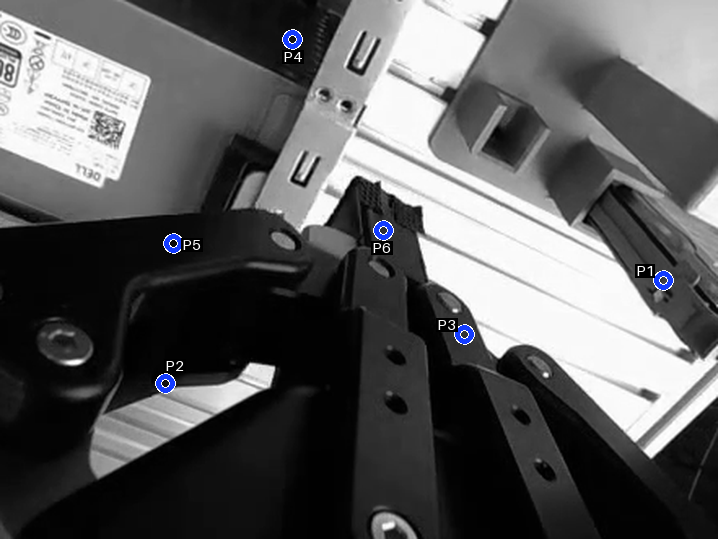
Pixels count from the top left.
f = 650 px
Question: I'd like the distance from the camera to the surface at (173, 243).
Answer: 9.6 centimeters

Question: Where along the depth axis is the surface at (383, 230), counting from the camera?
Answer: 14.1 centimeters

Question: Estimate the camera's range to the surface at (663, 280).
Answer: 27.0 centimeters

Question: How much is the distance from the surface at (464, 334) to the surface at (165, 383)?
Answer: 5.3 centimeters

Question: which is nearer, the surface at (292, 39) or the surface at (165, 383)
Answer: the surface at (165, 383)

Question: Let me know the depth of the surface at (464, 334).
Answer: 11.8 centimeters

